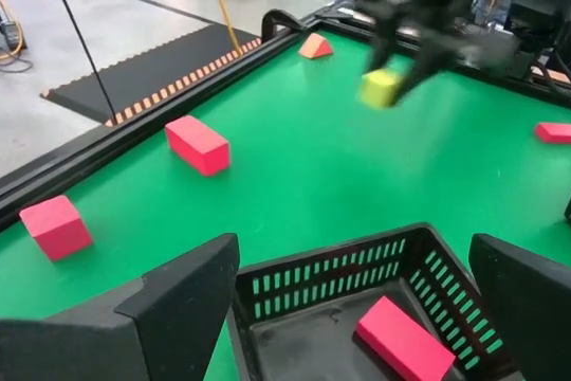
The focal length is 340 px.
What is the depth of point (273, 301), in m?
0.23
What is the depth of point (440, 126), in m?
0.47
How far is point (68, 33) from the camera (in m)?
2.32
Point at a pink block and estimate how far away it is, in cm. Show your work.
Pixel: (52, 221)
Opposite edges: (42, 202), (69, 253)
Size in the image = sqrt((69 - 42)**2 + (253 - 202)**2) = 58 px
Actual size ~ 4.1 cm
Depth = focal length * actual size / size in the image = 340 * 4.1 / 58 = 24.0 cm
